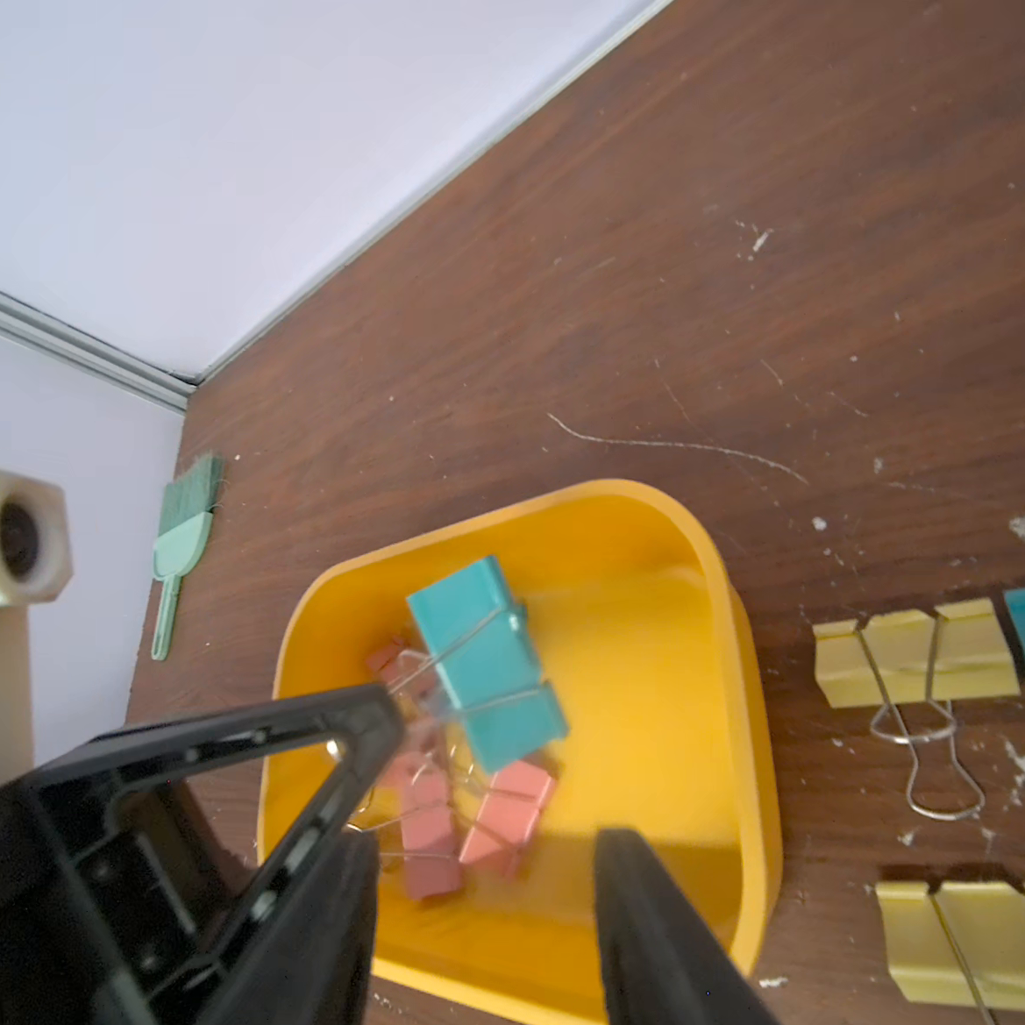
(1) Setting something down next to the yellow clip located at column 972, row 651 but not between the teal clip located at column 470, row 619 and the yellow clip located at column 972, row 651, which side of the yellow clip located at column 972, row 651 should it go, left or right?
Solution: right
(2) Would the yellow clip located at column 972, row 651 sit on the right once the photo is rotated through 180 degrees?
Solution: no
